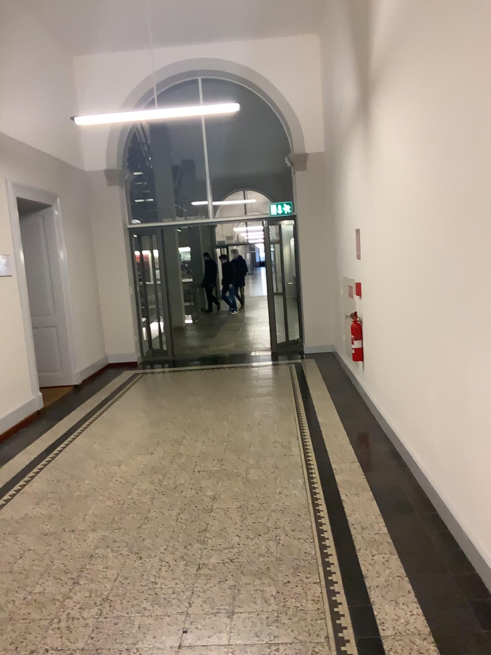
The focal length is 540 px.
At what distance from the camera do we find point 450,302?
2.68m

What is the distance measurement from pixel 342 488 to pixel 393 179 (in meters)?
2.10

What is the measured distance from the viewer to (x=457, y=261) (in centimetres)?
254

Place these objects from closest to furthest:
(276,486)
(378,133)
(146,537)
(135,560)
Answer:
1. (135,560)
2. (146,537)
3. (276,486)
4. (378,133)

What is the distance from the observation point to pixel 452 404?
275 centimetres

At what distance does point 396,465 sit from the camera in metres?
3.77

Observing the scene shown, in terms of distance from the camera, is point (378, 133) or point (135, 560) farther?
point (378, 133)

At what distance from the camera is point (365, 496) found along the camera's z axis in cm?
335

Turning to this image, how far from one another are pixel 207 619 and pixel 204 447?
215cm

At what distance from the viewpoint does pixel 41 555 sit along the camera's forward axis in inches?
116

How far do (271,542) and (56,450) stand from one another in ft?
7.95

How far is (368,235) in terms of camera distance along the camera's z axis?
4.89m

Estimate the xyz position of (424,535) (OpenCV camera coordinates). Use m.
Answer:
(0.95, 1.13, 2.85)

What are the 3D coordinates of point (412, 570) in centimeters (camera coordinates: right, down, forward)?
(79, 118, 256)

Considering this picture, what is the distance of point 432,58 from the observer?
271cm

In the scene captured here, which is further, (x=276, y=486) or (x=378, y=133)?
(x=378, y=133)

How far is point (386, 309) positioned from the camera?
427cm

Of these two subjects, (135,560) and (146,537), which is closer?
(135,560)

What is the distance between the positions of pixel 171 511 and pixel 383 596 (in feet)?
4.71

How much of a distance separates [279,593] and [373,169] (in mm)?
3266

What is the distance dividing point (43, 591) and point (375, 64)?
13.3 ft

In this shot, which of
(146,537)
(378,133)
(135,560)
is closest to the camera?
(135,560)

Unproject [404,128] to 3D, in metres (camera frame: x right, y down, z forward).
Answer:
(0.98, -1.18, 3.34)
